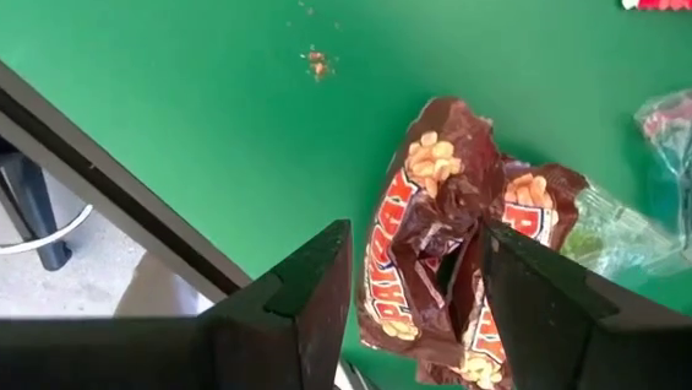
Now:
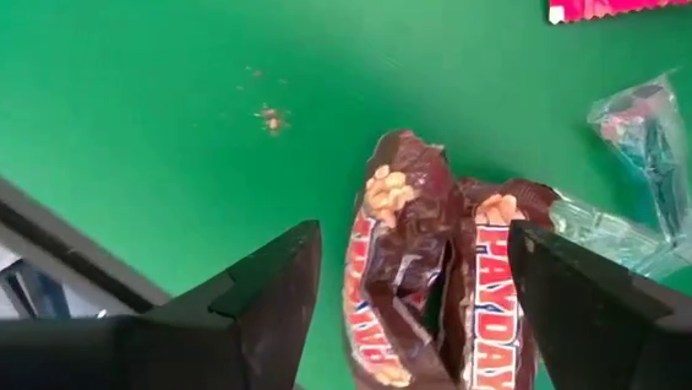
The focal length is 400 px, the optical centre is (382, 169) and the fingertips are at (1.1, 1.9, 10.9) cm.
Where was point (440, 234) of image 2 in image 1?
[476, 210]
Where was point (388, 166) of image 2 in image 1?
[437, 134]
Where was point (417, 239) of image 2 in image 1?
[453, 211]
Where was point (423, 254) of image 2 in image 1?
[453, 225]
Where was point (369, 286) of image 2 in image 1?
[395, 247]
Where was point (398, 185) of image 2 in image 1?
[445, 156]
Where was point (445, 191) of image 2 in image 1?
[487, 168]
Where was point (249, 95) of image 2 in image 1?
[297, 33]
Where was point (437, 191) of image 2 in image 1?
[482, 168]
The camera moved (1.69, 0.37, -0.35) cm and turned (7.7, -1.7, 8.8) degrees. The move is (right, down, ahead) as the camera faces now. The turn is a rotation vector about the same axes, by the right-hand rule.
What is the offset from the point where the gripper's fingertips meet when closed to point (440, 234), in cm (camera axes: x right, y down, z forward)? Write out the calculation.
Match in image 1: (476, 210)
Lens distortion: small
Corrected for the turn = (476, 210) rotated by (-7.7, 1.7, -8.8) degrees = (500, 249)
Disparity in x = 500 − 440 = 60 px
Pixels from centre = 500 − 382 = 118 px
Depth = (focal length × move right − pixels from centre × move ahead) ÷ disparity = (400 × 1.69 − 118 × (-0.35)) ÷ 60 = (676 − (-41.3)) ÷ 60 = 717.3 ÷ 60 = 12.0 cm
Right of the camera = (x − centre x) × depth ÷ focal length = (440 − 382) × 12.0 ÷ 400 = 1.7 cm
Down from the camera = (y − centre y) × depth ÷ focal length = (234 − 169) × 12.0 ÷ 400 = 1.9 cm
Offset = (right, down, depth) − fingertips = (1.7, 1.9, 12.0) − (1.1, 1.9, 10.9) = (0.6, 0.0, 1.1) cm
If I closed now, would that point be between the fingertips? maybe
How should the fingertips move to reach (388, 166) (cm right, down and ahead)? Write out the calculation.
Match in image 1: (437, 134)
Lens distortion: small
Corrected for the turn = (437, 134) rotated by (-7.7, 1.7, -8.8) degrees = (447, 179)
Disparity in x = 447 − 388 = 59 px
Pixels from centre = 447 − 382 = 65 px
Depth = (focal length × move right − pixels from centre × move ahead) ÷ disparity = (400 × 1.69 − 65 × (-0.35)) ÷ 59 = (676 − (-22.75)) ÷ 59 = 698.75 ÷ 59 = 11.8 cm
Right of the camera = (x − centre x) × depth ÷ focal length = (388 − 382) × 11.8 ÷ 400 = 0.2 cm
Down from the camera = (y − centre y) × depth ÷ focal length = (166 − 169) × 11.8 ÷ 400 = -0.1 cm
Offset = (right, down, depth) − fingertips = (0.2, -0.1, 11.8) − (1.1, 1.9, 10.9) = (-0.9, -2.0, 0.9) cm
If I closed now, would that point be between the fingertips? no
